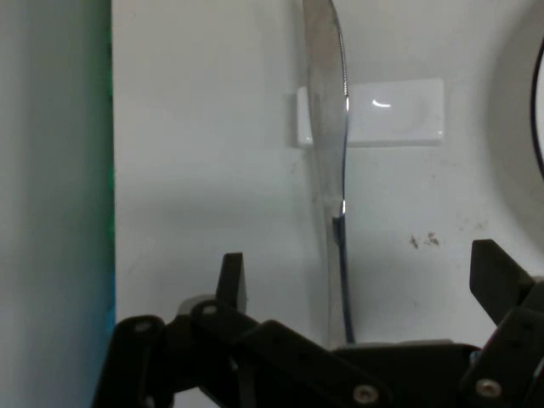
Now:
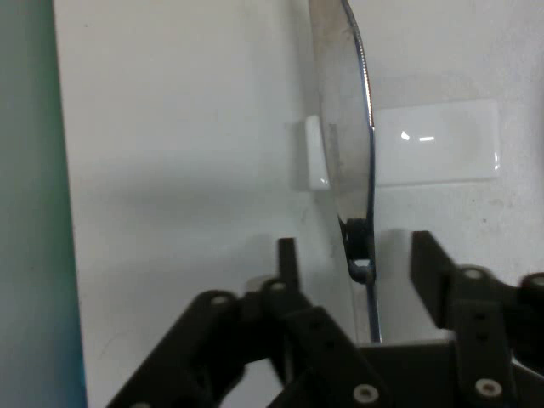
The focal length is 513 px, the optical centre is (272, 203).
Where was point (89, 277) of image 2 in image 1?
[123, 211]
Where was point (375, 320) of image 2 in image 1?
[344, 252]
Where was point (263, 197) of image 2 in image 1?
[262, 153]
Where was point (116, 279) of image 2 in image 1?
[143, 213]
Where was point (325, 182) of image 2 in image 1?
[310, 139]
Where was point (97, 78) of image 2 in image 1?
[138, 54]
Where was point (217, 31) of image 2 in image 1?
[233, 20]
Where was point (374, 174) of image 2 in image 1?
[347, 134]
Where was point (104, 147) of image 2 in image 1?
[141, 109]
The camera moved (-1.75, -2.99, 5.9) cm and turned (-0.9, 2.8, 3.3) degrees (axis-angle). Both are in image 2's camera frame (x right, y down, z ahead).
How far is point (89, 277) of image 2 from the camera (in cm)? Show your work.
In image 1: (123, 211)
Lens distortion: small
Without the rotation = (123, 211) rotated by (0.9, -2.8, -3.3) degrees = (96, 212)
Shift in y = 212 - 277 = -65 px
Pixels from centre = 212 - 203 = 9 px
Depth = (focal length * move down - pixels from centre * move ahead) / shift = (513 * (-2.99) - 9 * 5.9) / (-65) = (-1533.87 - 53.1) / (-65) = -1586.97 / (-65) = 24.4 cm
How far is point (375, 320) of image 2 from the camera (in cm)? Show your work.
In image 1: (344, 252)
Lens distortion: small
Without the rotation = (344, 252) rotated by (0.9, -2.8, -3.3) degrees = (321, 240)
Shift in y = 240 - 320 = -80 px
Pixels from centre = 240 - 203 = 37 px
Depth = (focal length * move down - pixels from centre * move ahead) / shift = (513 * (-2.99) - 37 * 5.9) / (-80) = (-1533.87 - 218.3) / (-80) = -1752.17 / (-80) = 21.9 cm
